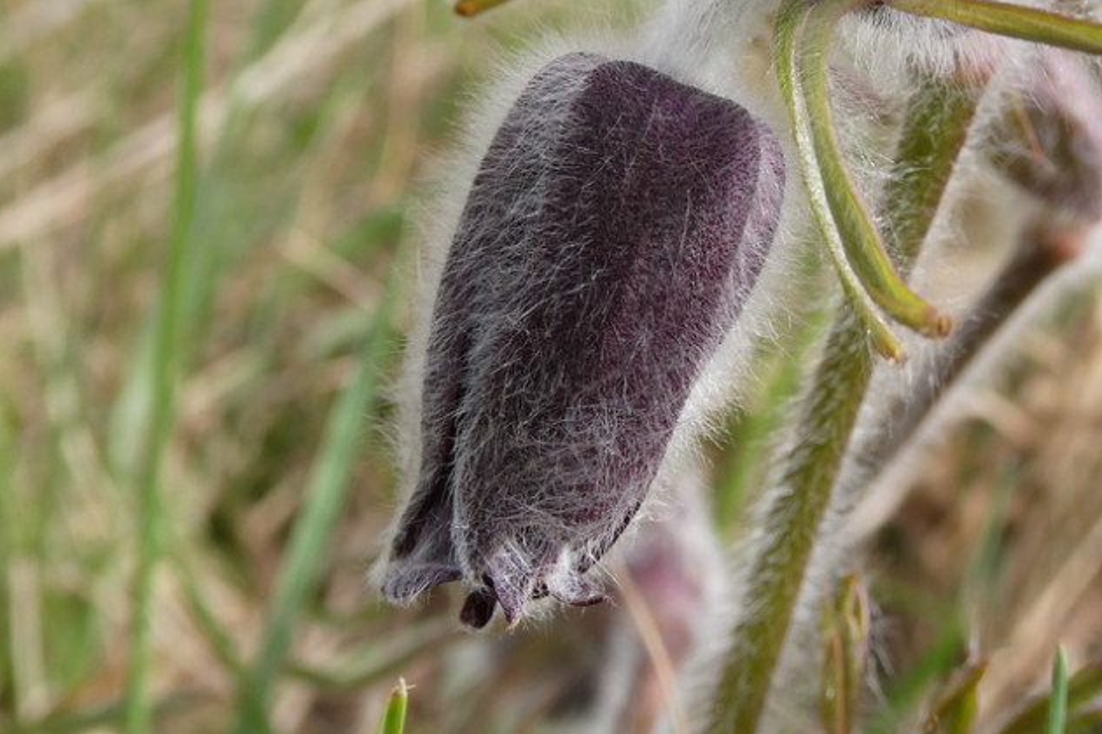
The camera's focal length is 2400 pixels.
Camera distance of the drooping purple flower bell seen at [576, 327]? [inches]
4.3in
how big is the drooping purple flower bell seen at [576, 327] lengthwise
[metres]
0.027m
